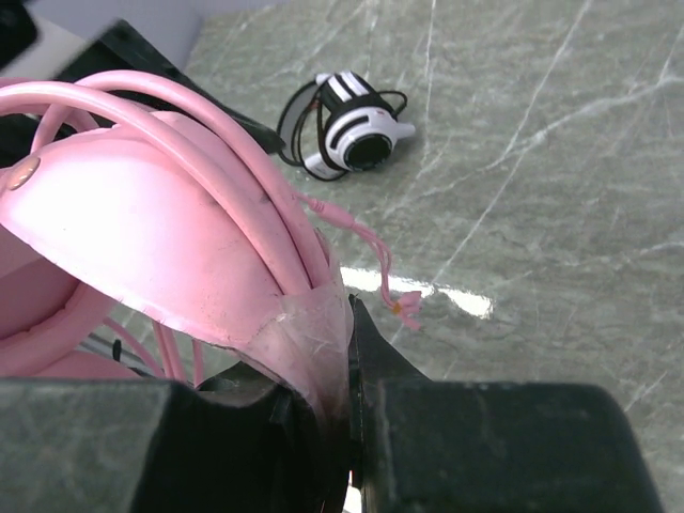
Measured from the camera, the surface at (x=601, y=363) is 41.3 cm away.
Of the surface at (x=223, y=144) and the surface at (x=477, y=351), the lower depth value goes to the surface at (x=223, y=144).
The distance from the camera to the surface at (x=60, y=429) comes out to 3.2 cm.
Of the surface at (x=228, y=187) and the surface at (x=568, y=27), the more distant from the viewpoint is the surface at (x=568, y=27).
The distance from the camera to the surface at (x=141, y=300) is 7.6 cm.
